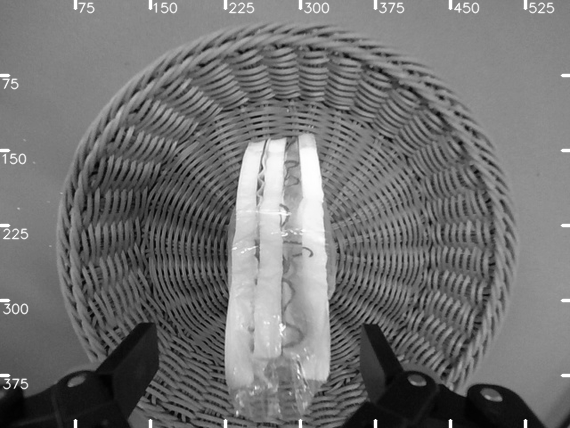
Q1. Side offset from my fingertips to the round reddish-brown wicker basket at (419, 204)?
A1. From here, 11.0 centimeters right.

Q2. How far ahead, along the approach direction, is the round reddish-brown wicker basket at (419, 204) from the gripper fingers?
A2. Roughly 10.0 centimeters ahead of the tips.

